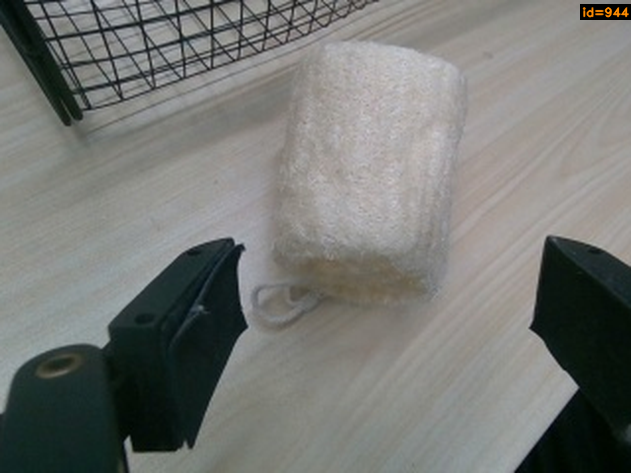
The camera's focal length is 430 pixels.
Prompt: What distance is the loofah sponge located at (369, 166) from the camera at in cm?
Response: 12.5

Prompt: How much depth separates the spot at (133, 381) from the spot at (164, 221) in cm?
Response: 10.2

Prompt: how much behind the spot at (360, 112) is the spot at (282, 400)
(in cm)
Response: 2.3

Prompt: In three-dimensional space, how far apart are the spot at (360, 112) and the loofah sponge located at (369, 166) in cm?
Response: 1.8

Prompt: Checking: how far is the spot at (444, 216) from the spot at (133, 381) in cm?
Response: 9.9

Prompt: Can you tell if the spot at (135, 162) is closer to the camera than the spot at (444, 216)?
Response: Nope.

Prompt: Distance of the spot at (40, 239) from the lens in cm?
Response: 16.0

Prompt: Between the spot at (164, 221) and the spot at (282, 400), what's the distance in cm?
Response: 8.1

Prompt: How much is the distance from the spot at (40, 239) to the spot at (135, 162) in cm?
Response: 4.4

